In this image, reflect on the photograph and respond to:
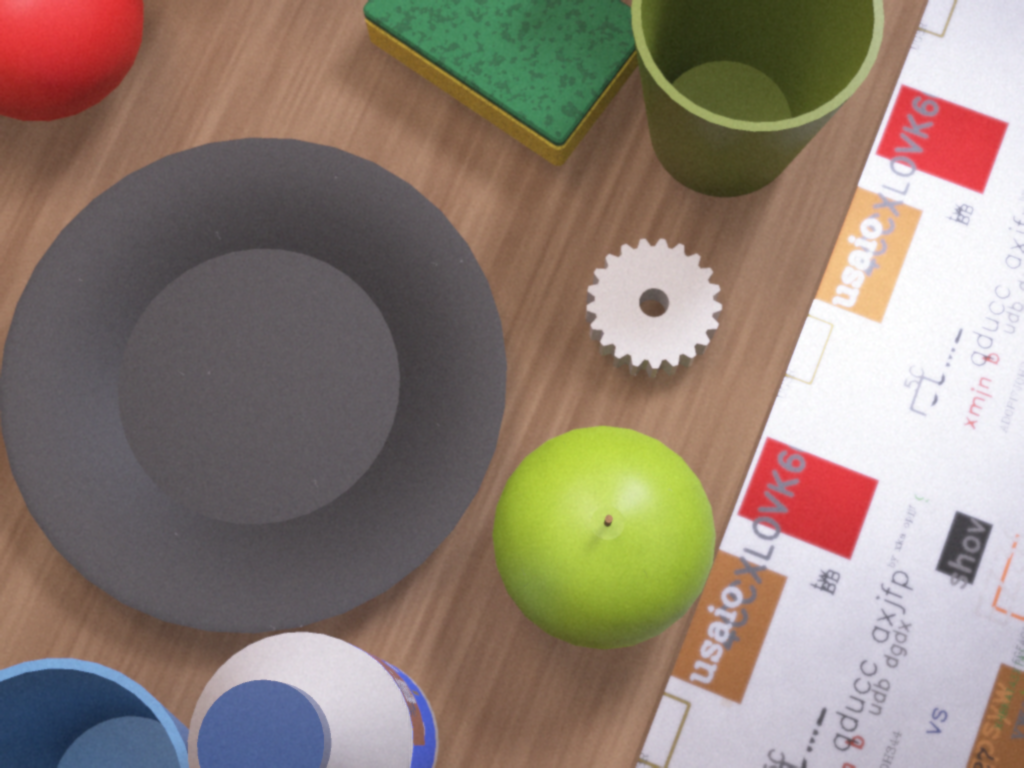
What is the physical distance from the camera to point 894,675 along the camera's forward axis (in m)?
1.284

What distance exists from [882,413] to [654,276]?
2.680ft

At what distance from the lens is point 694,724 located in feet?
4.193

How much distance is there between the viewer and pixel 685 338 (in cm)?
55.9

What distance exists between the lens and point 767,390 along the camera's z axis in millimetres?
570

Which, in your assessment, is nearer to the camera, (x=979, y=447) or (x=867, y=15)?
(x=867, y=15)

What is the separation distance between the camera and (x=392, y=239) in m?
0.573

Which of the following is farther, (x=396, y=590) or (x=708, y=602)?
(x=708, y=602)

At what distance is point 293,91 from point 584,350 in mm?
153

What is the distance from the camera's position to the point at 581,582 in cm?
49.1

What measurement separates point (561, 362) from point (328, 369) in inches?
3.39

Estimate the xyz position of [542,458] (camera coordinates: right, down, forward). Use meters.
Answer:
(0.010, 0.025, 0.510)

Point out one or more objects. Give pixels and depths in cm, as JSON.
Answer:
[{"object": "cup", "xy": [747, 82], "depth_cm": 59.3}, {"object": "gear", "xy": [663, 286], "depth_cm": 56.3}]

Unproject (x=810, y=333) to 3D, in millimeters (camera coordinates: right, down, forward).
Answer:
(260, -44, 1350)

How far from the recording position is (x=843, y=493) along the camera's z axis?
4.326 feet

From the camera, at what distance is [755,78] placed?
1.946 ft

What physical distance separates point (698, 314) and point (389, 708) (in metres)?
0.210

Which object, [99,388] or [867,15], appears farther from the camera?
[99,388]
